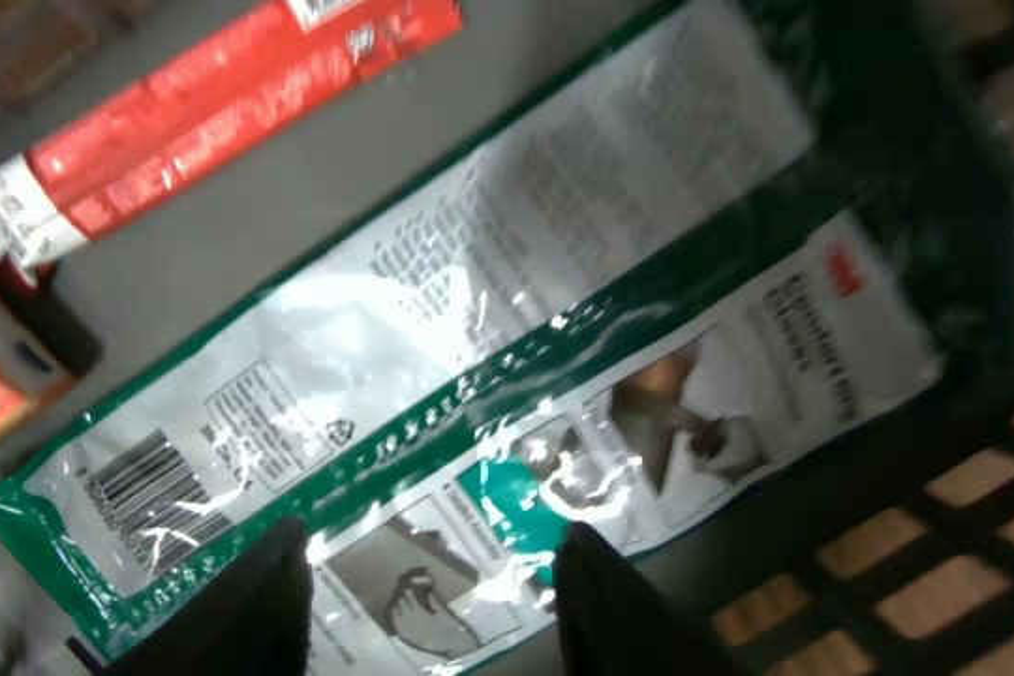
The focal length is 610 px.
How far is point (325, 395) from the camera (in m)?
0.176
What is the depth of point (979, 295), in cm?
16.7
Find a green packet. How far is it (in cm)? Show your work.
Location: (622, 273)
Edge pixels: (77, 621), (957, 105)
Apparent size = √((957 − 77)² + (621 − 105)²) = 1020 px
Real size ≈ 29.2 cm
Distance from the camera = focal length × real size / apparent size = 610 × 29.2 / 1020 = 17.5 cm
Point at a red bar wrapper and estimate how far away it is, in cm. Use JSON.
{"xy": [301, 49], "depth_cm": 16.3}
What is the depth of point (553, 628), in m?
0.188
